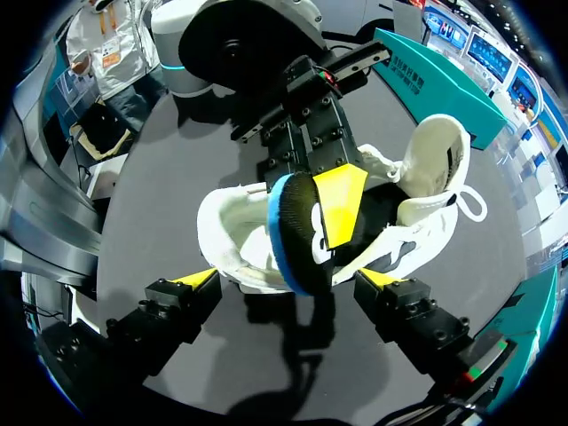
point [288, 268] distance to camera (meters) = 0.076
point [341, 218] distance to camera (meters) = 0.087
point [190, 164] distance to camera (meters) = 0.256
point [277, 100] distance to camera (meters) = 0.109
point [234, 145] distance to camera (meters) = 0.270
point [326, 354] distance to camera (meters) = 0.151
